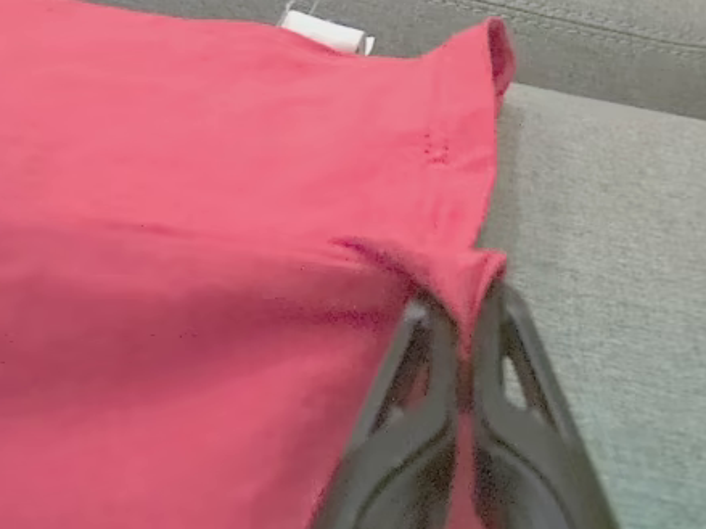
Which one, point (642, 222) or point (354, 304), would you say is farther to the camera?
point (642, 222)

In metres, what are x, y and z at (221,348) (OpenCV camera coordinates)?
(-0.021, 0.014, 0.135)

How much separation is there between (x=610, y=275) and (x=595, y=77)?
0.22 meters

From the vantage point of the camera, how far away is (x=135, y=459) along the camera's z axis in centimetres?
12.7

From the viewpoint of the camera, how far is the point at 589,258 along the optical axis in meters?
0.19

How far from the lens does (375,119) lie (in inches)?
8.01

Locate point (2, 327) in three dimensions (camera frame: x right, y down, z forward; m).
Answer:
(-0.057, 0.010, 0.138)

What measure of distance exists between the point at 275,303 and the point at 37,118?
10.1cm

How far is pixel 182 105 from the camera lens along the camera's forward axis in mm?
215

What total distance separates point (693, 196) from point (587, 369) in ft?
0.28

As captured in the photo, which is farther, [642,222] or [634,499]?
[642,222]

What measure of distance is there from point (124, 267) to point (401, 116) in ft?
0.29

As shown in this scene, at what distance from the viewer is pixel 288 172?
191 mm

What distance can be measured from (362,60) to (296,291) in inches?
4.81

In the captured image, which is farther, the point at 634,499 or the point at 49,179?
the point at 49,179

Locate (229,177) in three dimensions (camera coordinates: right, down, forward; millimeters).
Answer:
(-28, -20, 189)

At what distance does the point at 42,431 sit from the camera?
13.1cm

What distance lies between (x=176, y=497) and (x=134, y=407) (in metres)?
0.02

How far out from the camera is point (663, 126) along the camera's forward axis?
0.25m

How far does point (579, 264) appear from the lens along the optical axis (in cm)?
18.4

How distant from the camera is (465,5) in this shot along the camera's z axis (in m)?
0.38
